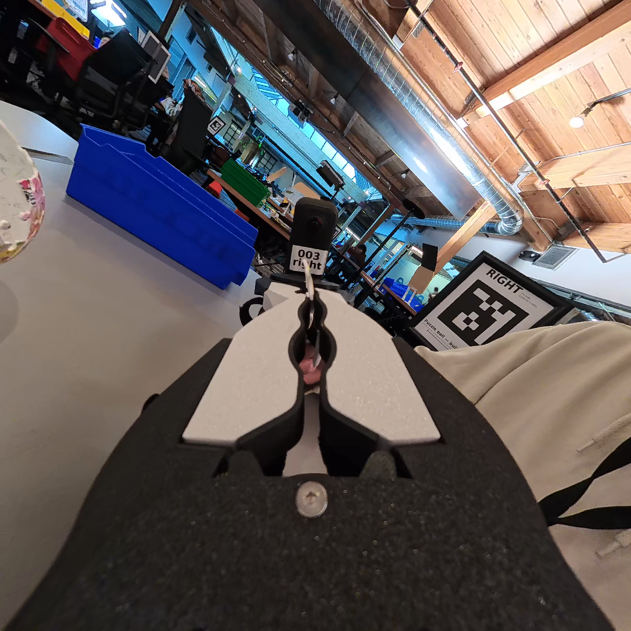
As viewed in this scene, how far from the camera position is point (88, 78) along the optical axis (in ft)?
6.674

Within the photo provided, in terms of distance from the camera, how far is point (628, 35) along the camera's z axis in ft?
5.914

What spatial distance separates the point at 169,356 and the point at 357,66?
15.159 feet

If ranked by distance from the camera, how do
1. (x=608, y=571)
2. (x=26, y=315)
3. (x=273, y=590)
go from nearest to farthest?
1. (x=273, y=590)
2. (x=26, y=315)
3. (x=608, y=571)

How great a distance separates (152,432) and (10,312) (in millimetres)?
248

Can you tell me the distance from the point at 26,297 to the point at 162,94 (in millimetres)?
3923

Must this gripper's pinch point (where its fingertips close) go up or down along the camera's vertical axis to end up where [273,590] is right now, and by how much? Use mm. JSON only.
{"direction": "down", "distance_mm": 50}

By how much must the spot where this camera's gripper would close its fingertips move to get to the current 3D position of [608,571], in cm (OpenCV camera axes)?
(26.4, 23.9, 9.5)

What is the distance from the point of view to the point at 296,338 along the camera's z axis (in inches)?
3.78

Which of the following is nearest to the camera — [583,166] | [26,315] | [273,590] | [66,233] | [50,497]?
[273,590]

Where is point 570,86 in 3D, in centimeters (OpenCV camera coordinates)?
(249.6, -224.8, 259.6)

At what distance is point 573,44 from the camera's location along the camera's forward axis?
212.4 centimetres

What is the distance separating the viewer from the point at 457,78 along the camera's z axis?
328.9cm

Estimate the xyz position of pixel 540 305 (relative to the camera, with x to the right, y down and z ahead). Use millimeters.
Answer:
(550, -25, 647)

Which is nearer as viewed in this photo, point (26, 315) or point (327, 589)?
point (327, 589)

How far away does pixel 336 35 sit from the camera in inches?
130.82

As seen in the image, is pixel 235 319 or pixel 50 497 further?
pixel 235 319

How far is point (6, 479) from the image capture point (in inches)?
5.49

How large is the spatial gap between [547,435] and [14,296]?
1.955ft

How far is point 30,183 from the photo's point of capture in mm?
174

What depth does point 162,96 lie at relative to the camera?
2.960 m

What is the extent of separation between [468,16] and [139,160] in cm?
400.2

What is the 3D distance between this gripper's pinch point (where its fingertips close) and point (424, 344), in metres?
0.722

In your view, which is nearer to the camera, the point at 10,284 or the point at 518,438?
the point at 10,284

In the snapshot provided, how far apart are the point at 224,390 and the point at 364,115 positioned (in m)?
4.800

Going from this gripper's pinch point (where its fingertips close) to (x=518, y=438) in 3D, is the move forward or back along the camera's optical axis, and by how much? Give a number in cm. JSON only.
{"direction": "forward", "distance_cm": 22.4}

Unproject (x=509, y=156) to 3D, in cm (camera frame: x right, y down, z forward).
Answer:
(269.1, -219.9, 367.1)
